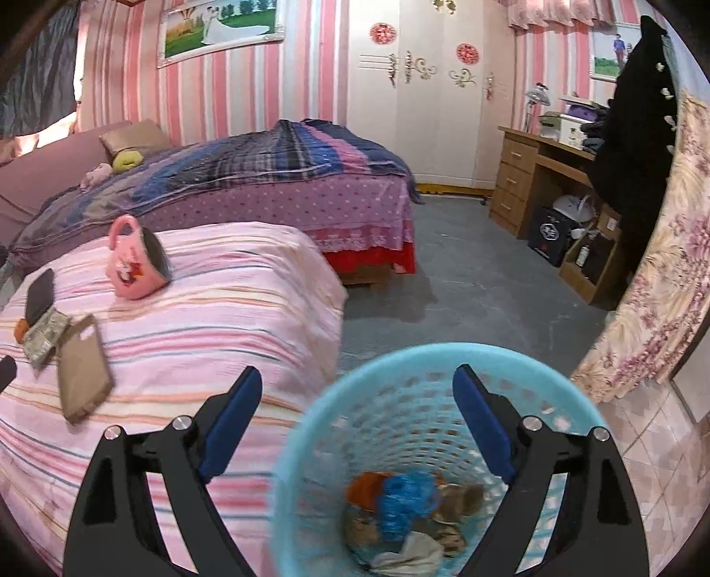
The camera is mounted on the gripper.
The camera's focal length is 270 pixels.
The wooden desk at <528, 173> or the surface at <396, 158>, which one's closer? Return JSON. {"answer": "surface at <396, 158>"}
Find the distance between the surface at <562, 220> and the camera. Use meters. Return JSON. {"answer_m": 1.257}
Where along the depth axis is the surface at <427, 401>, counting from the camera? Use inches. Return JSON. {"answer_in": 9.2}
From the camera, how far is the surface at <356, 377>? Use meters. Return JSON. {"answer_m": 0.183}
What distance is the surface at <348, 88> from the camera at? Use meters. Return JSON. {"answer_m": 1.657}
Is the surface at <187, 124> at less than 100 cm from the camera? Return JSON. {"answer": false}
